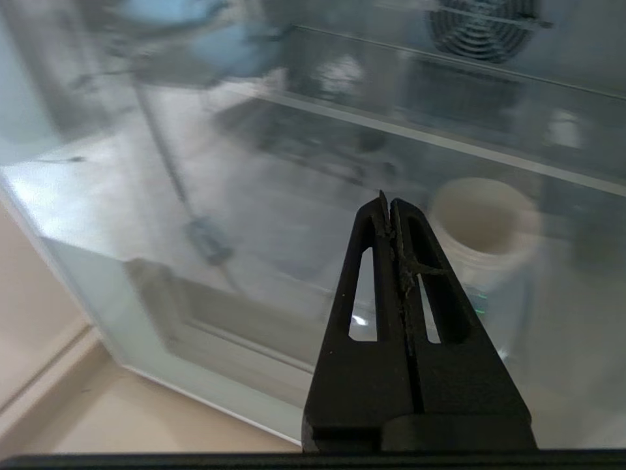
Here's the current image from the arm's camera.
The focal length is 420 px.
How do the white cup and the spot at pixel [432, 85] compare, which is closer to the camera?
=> The white cup is closer.
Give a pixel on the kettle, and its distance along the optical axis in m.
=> No kettle in view, so I can't say.
